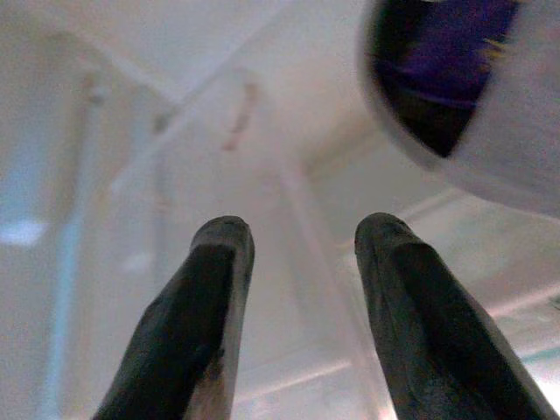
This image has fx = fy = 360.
real distance the spot at 391,248 to the spot at 215,269: 1.5 inches
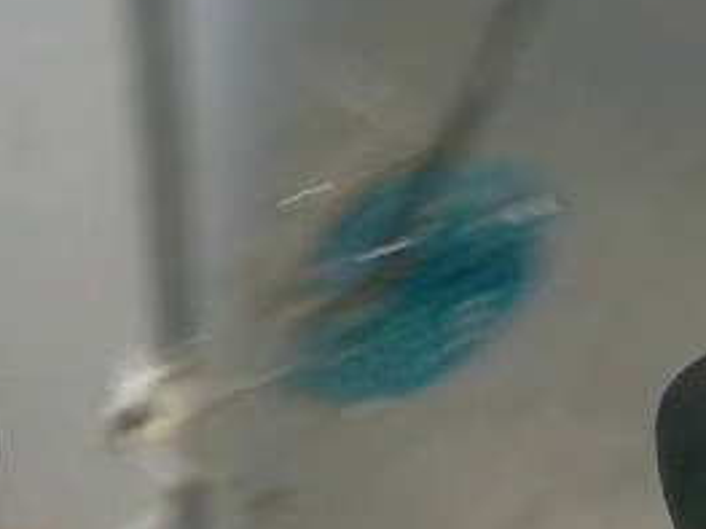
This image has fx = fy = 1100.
real distance the spot at 379,245 to the spot at 503,55: 1.7 inches
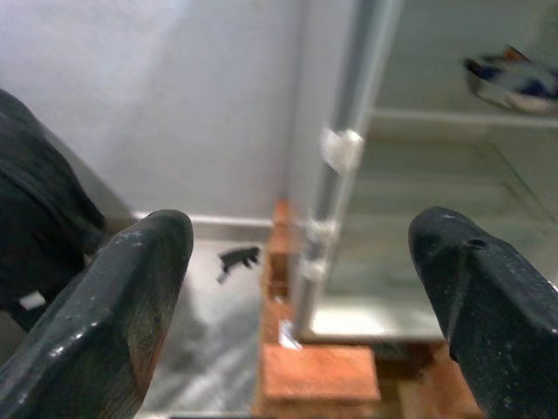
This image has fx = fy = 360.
real distance the spot at 502,57 to the spot at 309,399: 25.5 inches
